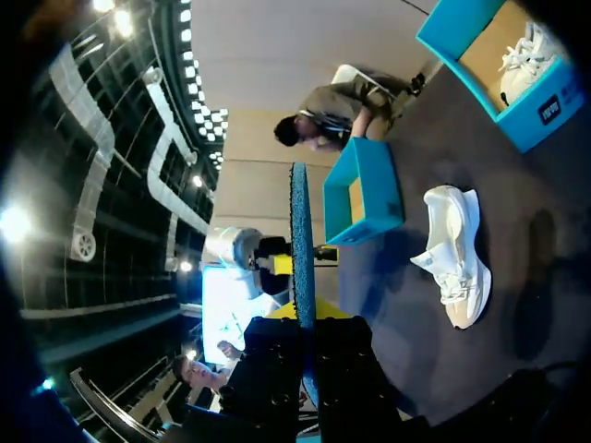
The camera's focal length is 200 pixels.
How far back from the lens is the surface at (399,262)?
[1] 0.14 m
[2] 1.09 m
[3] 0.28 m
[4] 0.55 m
4
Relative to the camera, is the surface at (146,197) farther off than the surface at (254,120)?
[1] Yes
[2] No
1
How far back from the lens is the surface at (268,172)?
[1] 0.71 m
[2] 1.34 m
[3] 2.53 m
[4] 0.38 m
3
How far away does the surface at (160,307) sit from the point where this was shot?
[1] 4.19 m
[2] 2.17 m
1
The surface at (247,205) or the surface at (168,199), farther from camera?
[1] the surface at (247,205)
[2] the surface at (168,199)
2
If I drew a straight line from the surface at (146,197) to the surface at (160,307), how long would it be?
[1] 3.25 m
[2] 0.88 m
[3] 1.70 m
1
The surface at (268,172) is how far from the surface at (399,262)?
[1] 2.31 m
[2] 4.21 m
1
